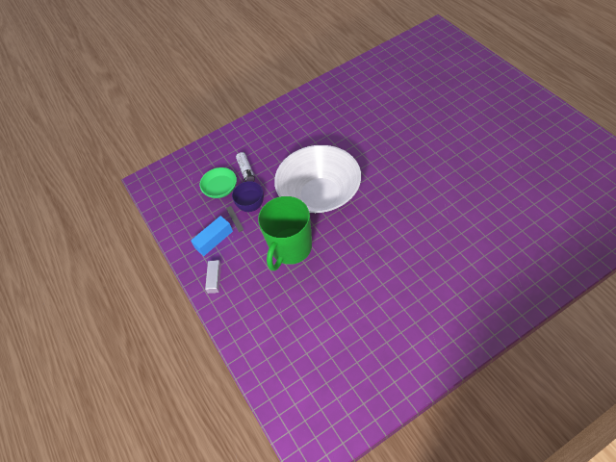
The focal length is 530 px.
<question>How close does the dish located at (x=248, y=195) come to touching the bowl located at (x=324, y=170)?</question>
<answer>~3.6cm</answer>
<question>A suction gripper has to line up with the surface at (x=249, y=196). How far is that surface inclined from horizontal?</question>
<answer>~0 deg</answer>
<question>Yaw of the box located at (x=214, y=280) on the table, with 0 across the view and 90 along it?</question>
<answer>~89 deg</answer>
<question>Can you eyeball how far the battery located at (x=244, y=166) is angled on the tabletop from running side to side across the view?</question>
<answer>~70 deg</answer>
